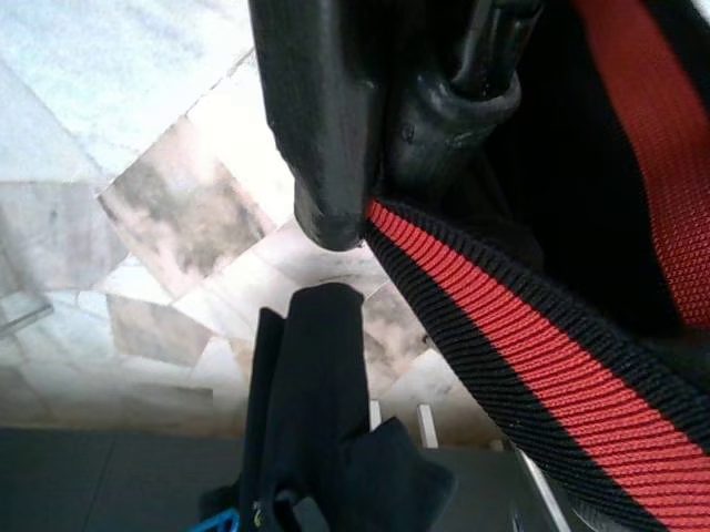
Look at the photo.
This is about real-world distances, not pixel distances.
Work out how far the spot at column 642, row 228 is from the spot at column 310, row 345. approx. 78.0 centimeters
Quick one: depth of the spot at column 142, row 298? approx. 114.6 centimeters
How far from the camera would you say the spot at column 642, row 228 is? approx. 7.7 centimeters
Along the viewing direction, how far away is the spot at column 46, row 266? approx. 105.5 centimeters
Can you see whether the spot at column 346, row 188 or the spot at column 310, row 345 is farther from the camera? the spot at column 310, row 345
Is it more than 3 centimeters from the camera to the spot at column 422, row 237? yep
